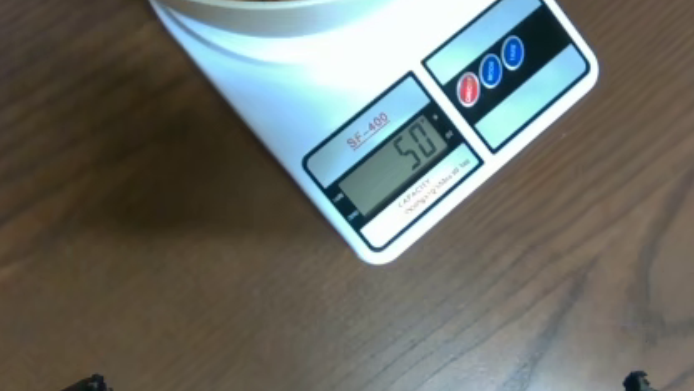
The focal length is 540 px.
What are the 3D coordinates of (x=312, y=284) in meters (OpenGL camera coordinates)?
(-0.016, -0.043, -0.260)

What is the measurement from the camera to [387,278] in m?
0.261

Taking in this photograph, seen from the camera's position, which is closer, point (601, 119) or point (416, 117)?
point (416, 117)

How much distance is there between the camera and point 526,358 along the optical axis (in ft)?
0.843

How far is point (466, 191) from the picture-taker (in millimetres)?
254

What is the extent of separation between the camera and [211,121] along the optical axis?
10.69 inches

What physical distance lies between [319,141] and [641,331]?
0.606ft

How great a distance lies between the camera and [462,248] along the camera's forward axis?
26.4 centimetres

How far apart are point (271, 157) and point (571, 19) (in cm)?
17.2

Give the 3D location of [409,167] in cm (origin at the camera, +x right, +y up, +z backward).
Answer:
(2.9, 1.3, -25.2)

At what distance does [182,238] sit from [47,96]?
96mm

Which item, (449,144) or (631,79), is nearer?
(449,144)

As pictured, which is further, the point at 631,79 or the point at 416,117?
the point at 631,79

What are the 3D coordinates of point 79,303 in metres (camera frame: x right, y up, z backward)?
(-0.125, -0.051, -0.257)

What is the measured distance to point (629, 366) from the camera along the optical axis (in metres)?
0.257

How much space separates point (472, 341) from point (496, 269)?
37 mm

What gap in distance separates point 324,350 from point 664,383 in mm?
170

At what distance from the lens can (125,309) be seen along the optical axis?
0.844 ft

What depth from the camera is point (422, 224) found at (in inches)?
9.88

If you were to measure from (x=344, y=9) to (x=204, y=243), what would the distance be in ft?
0.430

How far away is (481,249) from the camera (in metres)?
0.264
